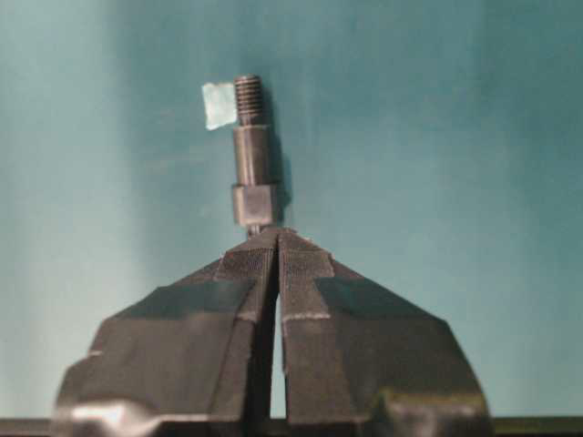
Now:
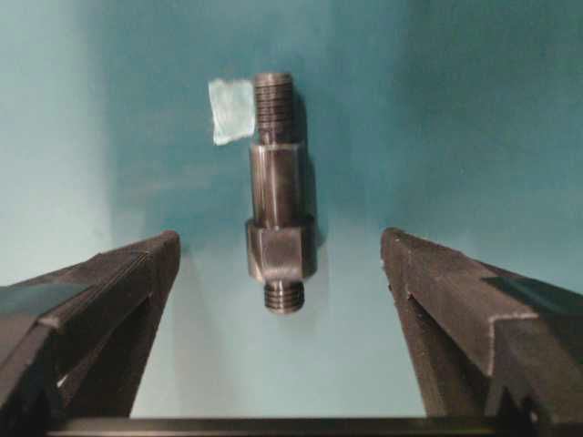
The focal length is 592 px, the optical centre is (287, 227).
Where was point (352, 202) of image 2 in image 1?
[310, 169]
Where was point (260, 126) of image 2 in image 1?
[240, 113]
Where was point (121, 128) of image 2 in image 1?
[140, 120]
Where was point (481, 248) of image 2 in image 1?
[407, 202]
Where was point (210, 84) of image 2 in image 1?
[204, 86]
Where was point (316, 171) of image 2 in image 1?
[282, 147]
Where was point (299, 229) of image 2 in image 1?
[269, 187]
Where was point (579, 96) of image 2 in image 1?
[469, 86]
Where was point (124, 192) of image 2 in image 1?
[143, 167]
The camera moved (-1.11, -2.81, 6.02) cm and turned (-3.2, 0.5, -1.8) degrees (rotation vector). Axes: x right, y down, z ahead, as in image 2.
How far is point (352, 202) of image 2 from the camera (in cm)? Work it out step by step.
Match in image 1: (310, 169)
Lens distortion: small
Without the rotation = (310, 169) rotated by (3.2, -0.5, 1.8) degrees = (307, 136)
Disparity in y = 136 - 202 = -66 px
Pixels from centre = 136 - 227 = -91 px
Depth = (focal length × move down - pixels from centre × move ahead) / disparity = (592 × (-2.81) - (-91) × 6.02) / (-66) = (-1663.52 - (-547.82)) / (-66) = -1115.7 / (-66) = 16.9 cm
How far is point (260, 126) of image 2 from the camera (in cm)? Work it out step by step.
Match in image 1: (240, 113)
Lens distortion: small
Without the rotation = (240, 113) rotated by (3.2, -0.5, 1.8) degrees = (238, 77)
Disparity in y = 77 - 126 = -49 px
Pixels from centre = 77 - 227 = -150 px
Depth = (focal length × move down - pixels from centre × move ahead) / disparity = (592 × (-2.81) - (-150) × 6.02) / (-49) = (-1663.52 - (-903)) / (-49) = -760.52 / (-49) = 15.5 cm
